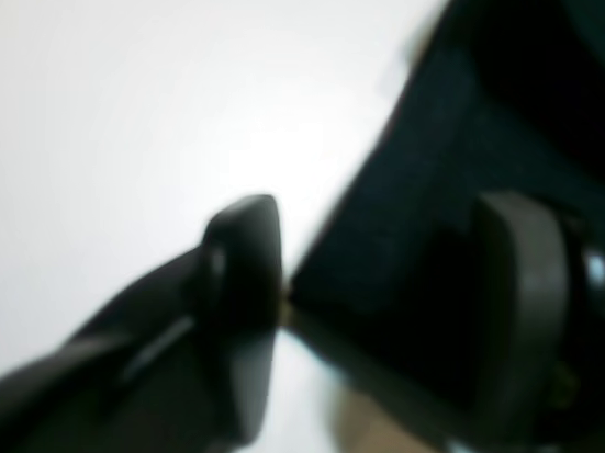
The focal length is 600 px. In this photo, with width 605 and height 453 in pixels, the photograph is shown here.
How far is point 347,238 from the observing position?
0.123 metres

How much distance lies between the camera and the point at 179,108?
123 millimetres

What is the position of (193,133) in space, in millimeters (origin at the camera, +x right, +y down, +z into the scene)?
(-20, -18, 122)

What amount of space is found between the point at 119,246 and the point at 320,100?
0.168 feet

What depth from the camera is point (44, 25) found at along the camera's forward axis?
0.121 metres

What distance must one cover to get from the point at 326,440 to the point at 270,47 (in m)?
0.082

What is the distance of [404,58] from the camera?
0.457ft

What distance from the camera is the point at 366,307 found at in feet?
0.393

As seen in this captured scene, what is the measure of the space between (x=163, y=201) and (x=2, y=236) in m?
0.026

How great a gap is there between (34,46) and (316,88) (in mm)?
53

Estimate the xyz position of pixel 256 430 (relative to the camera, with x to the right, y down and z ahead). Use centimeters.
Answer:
(-0.8, 3.6, 10.5)

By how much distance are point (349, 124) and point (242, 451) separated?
7.0cm

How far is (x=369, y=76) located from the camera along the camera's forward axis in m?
0.136

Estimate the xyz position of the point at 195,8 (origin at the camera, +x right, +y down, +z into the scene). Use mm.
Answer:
(-21, -45, 130)

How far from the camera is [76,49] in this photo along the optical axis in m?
0.121

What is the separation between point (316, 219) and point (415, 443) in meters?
0.049

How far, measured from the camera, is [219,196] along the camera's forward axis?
0.119m

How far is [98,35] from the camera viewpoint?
123 millimetres
